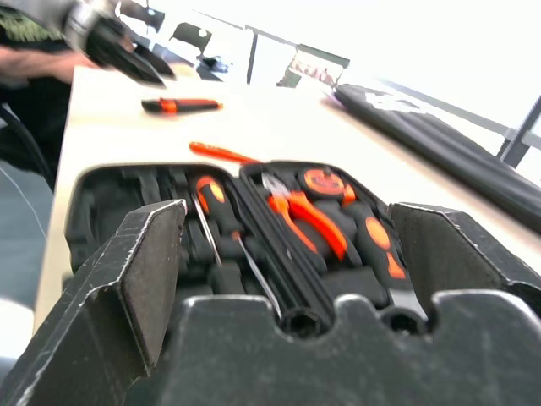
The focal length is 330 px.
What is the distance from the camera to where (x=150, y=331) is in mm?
68

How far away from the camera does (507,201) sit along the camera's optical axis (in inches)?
17.68

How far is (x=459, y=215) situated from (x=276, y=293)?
17.6 cm

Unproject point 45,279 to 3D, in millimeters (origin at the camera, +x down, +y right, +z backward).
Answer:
(55, -149, -219)

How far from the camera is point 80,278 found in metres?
0.06

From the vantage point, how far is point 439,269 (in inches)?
2.97

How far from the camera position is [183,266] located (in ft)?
0.77

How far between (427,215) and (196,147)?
376 mm

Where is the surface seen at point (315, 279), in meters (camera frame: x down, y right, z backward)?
(0.058, 0.034, -0.238)

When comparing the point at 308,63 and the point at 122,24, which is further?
the point at 308,63

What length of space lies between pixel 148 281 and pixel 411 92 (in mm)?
1098

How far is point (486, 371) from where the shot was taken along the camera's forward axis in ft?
0.13

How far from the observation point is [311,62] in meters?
1.13

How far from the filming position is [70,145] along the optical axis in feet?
1.23

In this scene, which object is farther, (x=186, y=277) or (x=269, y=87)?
(x=269, y=87)

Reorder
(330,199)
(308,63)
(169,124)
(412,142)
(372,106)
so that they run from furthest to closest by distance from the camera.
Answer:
1. (308,63)
2. (372,106)
3. (412,142)
4. (169,124)
5. (330,199)

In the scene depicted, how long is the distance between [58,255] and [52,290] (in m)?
0.03

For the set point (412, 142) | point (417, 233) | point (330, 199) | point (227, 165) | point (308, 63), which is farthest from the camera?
point (308, 63)

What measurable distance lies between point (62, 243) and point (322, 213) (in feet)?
0.71

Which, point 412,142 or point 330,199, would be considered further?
point 412,142

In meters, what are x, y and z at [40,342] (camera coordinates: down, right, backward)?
(0.022, -0.035, -0.051)

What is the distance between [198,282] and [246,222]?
0.07 metres

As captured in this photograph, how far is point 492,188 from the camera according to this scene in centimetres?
46.8
